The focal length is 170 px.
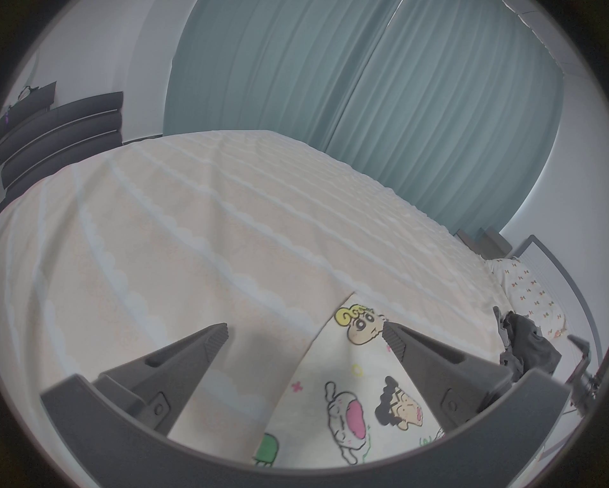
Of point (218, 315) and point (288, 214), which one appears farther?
point (288, 214)

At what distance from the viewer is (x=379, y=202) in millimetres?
510

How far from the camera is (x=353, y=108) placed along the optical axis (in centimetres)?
83.6

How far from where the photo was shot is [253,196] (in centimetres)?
24.3

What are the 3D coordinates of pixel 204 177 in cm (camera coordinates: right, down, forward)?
(-16.2, -10.7, 23.2)

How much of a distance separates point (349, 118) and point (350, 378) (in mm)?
1223

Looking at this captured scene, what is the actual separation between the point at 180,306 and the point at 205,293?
2.2cm

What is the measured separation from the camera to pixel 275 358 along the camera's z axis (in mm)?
102

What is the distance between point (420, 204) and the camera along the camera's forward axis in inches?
41.72

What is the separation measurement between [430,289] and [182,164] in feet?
1.648

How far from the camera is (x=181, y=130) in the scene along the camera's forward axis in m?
1.166

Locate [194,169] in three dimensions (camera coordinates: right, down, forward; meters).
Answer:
(-0.192, -0.130, 0.241)

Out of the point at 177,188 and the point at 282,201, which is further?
the point at 282,201

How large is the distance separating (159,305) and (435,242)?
0.674 m

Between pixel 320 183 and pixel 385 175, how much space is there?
868mm

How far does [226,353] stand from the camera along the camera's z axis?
9.2cm

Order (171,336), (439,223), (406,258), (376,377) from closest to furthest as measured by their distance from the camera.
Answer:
(171,336), (376,377), (406,258), (439,223)

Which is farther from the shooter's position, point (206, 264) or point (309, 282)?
point (309, 282)

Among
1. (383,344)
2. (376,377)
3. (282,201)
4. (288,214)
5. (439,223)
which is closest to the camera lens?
(376,377)

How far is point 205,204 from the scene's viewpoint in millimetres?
188

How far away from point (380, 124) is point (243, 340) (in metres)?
1.237

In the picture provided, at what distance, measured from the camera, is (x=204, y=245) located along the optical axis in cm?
14.6

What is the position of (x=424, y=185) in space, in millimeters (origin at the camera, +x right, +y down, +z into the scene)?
(857, -416, 978)
